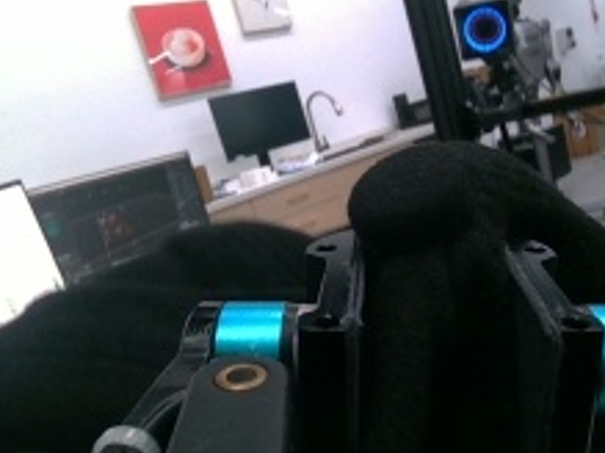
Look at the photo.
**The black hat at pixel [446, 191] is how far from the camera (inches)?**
4.4 in

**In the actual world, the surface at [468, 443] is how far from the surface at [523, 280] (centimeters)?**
2.7 cm

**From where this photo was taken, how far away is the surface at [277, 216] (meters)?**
3.250 m

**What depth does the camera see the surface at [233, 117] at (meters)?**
3.516 m

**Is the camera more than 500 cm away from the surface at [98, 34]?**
No

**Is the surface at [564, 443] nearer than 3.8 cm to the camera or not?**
No

